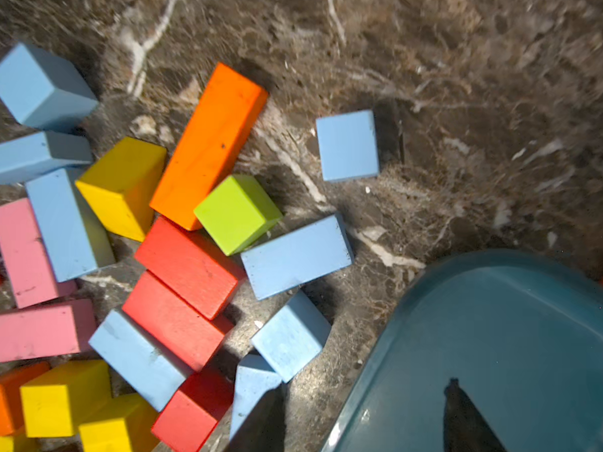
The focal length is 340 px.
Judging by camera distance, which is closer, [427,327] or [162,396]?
[427,327]

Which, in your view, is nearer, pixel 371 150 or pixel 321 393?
pixel 371 150

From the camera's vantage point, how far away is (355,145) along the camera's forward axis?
0.17 metres

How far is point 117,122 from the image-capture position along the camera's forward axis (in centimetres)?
23.4

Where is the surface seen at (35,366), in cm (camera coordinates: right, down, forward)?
(-17.1, 8.5, 25.8)

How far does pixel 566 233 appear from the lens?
0.17 meters

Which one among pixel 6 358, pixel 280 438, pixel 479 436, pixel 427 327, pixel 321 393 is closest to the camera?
pixel 479 436

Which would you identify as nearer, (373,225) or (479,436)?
(479,436)

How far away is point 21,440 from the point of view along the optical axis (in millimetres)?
260

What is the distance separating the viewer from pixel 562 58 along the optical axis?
0.16 meters

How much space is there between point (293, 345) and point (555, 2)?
0.23 m

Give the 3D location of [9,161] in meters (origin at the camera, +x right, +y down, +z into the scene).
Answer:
(-0.162, -0.035, 0.221)

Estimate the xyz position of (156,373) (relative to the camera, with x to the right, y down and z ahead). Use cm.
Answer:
(-8.5, 8.3, 22.5)

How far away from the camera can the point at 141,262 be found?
221mm

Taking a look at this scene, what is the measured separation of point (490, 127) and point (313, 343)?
0.15 metres

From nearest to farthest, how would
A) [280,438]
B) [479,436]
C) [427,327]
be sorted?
[479,436] < [280,438] < [427,327]

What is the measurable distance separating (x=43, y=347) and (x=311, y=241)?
182 mm

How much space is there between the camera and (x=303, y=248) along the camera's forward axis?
196 millimetres

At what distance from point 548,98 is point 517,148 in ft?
0.10

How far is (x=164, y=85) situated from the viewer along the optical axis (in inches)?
8.81

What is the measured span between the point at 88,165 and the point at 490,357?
0.899ft

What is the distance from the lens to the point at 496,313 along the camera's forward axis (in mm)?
181

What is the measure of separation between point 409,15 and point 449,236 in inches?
4.81
